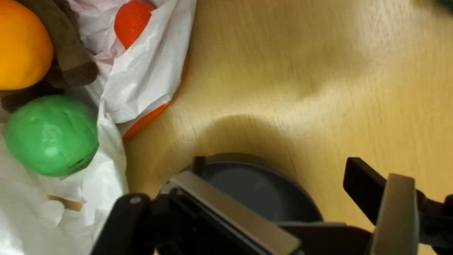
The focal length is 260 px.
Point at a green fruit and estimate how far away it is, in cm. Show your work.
Pixel: (53, 136)
Endpoints: (46, 96), (56, 176)
Apparent size = √((56 - 46)² + (176 - 96)²) = 81 px
Physical size ≈ 7.7 cm
Distance from the camera = focal length · physical size / apparent size = 260 · 7.7 / 81 = 24.7 cm
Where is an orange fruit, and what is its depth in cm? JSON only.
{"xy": [22, 46], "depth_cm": 20.0}
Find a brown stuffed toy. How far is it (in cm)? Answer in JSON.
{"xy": [75, 67], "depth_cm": 24.1}
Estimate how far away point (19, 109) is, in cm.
24.0
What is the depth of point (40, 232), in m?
0.21
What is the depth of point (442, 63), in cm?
23.3
